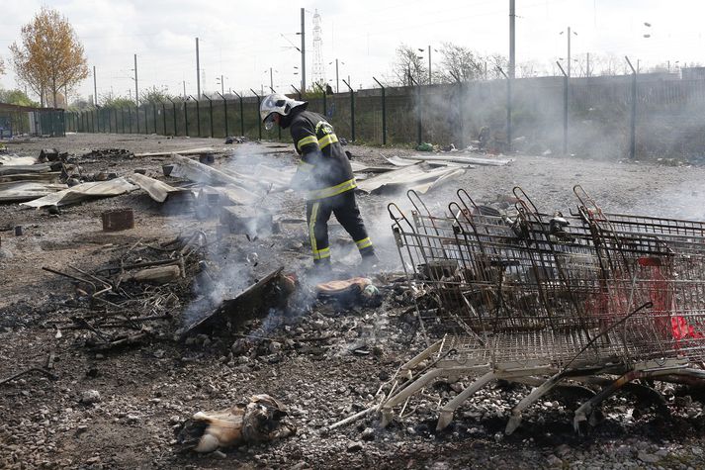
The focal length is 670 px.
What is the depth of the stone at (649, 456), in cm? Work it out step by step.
Edge pixels: (637, 454), (659, 460)
Real size ≈ 11.1 cm
Size in pixels = √((659 − 637)² + (460 − 454)²) = 23 px
Depth = focal length × real size ÷ size in pixels = 670 × 11.1 ÷ 23 = 323.3 cm
